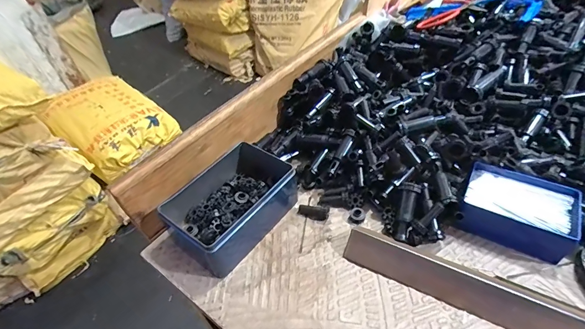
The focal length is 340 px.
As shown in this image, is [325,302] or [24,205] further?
[24,205]

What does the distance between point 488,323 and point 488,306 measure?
0.02 metres

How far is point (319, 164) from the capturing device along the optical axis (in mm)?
481

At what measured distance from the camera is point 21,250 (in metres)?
1.08

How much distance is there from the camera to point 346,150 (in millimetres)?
458

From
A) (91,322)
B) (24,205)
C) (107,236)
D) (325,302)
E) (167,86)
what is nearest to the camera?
(325,302)

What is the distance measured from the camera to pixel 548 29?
21.33 inches

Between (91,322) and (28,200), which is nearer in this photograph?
(28,200)

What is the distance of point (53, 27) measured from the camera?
1.51m

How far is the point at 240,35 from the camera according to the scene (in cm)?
202.8

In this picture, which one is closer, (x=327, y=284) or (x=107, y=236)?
(x=327, y=284)

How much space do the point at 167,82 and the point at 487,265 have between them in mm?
2240

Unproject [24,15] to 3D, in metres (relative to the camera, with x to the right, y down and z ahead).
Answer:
(-1.056, -0.586, 1.340)

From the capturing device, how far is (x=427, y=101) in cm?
49.1

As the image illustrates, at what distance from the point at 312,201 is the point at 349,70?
223 mm

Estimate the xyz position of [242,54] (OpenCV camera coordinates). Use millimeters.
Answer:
(-311, -682, 2108)

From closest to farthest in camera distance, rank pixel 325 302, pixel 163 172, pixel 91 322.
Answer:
pixel 325 302 < pixel 163 172 < pixel 91 322

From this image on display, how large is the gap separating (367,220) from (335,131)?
14.1 cm

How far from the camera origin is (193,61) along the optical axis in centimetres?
228.7

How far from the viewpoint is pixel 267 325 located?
34.5cm

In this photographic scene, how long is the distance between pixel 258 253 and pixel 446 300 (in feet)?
0.69

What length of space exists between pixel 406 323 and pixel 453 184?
0.18 metres

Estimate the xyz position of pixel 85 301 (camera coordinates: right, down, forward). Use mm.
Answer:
(-743, 489, 1217)
